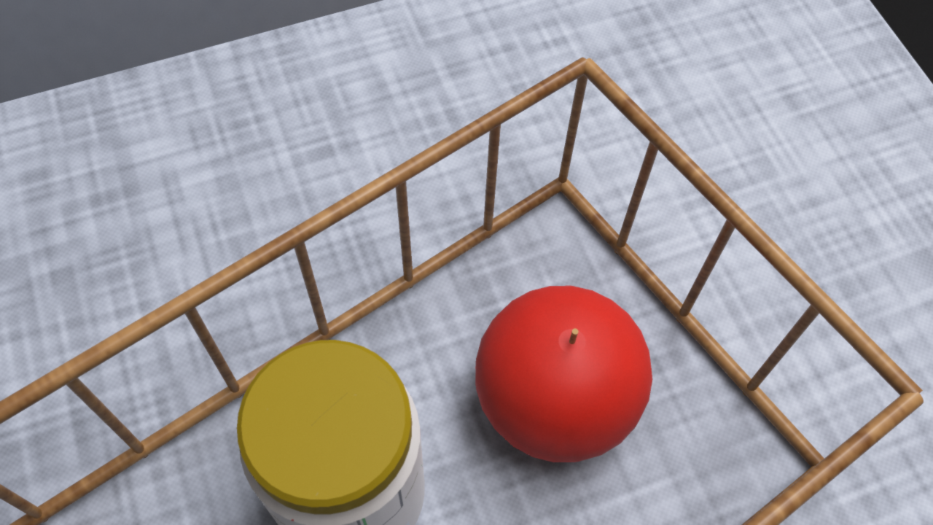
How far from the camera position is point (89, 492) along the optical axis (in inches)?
16.44

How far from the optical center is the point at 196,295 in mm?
353

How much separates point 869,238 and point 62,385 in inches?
15.24

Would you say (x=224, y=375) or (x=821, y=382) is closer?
(x=224, y=375)

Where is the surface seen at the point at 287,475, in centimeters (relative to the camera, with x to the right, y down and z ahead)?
(-6.1, 7.2, 32.1)

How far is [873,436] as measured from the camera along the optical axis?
1.089 feet

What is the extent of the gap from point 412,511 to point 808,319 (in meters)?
0.18

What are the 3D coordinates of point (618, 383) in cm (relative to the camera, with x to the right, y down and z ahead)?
(6.1, 4.9, 38.1)

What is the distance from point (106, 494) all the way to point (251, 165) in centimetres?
18.1

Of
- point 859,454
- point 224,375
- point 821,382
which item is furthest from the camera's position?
point 821,382

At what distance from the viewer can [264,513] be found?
0.42 metres

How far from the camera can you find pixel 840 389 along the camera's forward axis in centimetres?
45.0

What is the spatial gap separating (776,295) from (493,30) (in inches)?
8.63

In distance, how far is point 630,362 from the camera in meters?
0.39

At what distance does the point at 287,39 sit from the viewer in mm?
543

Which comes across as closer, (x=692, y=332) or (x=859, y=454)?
(x=859, y=454)

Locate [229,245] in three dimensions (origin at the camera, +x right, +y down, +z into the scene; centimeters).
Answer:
(-12.0, -0.9, 48.0)

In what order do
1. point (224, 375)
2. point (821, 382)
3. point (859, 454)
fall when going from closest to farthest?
1. point (859, 454)
2. point (224, 375)
3. point (821, 382)

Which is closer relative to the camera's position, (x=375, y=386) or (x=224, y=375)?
(x=375, y=386)

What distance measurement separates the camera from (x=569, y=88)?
0.53 metres

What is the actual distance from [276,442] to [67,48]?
758mm

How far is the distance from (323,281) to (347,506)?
16.9 cm

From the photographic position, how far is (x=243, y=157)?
0.51 metres
